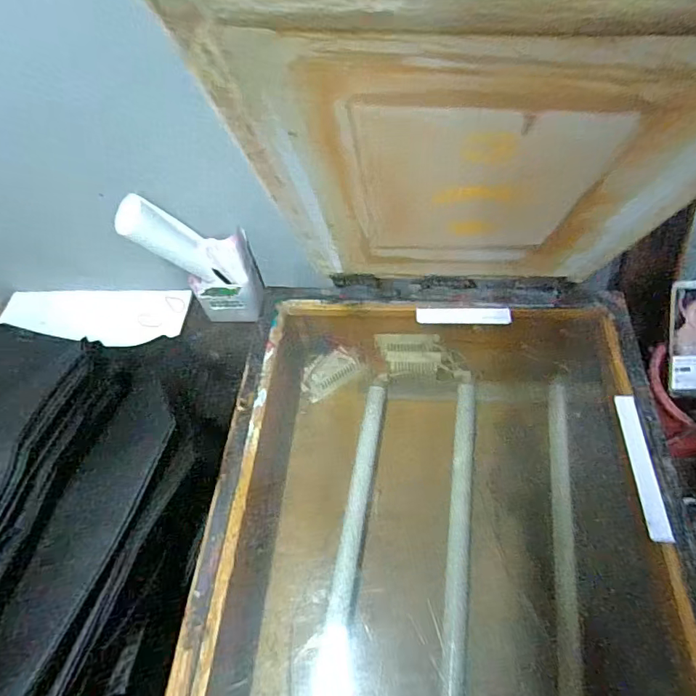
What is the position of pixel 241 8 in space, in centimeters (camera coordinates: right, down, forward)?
(-4.6, -15.1, 21.5)

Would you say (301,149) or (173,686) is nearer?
(301,149)

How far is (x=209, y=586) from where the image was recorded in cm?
48.1

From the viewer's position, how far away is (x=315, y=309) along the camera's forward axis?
0.662 metres

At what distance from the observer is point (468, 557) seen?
1.825 feet

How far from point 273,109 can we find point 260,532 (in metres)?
0.503

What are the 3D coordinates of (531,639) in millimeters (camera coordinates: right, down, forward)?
(201, 318, 497)

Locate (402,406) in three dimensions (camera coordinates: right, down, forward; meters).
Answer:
(0.083, 0.085, 0.682)

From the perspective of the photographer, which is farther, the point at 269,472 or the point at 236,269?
the point at 236,269

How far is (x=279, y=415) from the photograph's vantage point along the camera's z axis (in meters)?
0.690

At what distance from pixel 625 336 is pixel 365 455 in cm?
37.4

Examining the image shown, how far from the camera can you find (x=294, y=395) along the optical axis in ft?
2.361

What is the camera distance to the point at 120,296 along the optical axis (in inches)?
35.71

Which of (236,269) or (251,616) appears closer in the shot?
(251,616)

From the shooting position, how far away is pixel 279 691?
53.3 centimetres

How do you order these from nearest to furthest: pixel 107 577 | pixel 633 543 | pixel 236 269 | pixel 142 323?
pixel 107 577 → pixel 633 543 → pixel 236 269 → pixel 142 323

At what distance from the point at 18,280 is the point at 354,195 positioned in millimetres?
854

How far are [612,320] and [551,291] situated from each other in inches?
3.43

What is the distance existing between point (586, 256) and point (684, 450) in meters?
0.260

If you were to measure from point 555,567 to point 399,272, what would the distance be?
1.304 ft

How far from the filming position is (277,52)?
241mm

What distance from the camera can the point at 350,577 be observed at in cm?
56.4

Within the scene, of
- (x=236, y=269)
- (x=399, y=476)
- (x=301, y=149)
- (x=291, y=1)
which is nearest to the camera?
(x=291, y=1)
